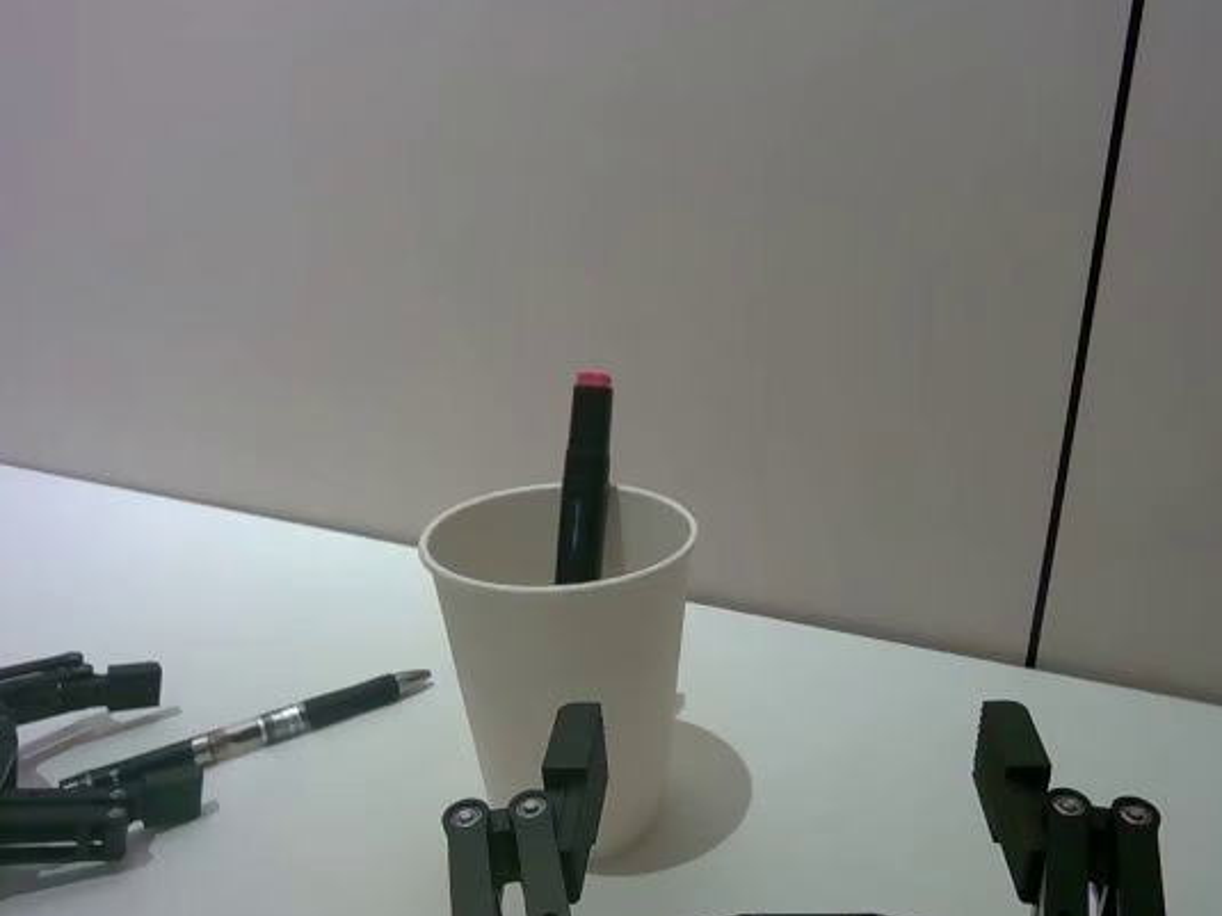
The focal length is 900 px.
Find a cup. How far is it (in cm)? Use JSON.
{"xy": [540, 645], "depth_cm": 25.7}
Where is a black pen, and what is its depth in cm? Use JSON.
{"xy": [277, 725], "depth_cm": 36.6}
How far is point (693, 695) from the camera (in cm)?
40.6
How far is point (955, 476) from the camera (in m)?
0.41
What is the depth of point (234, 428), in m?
0.58
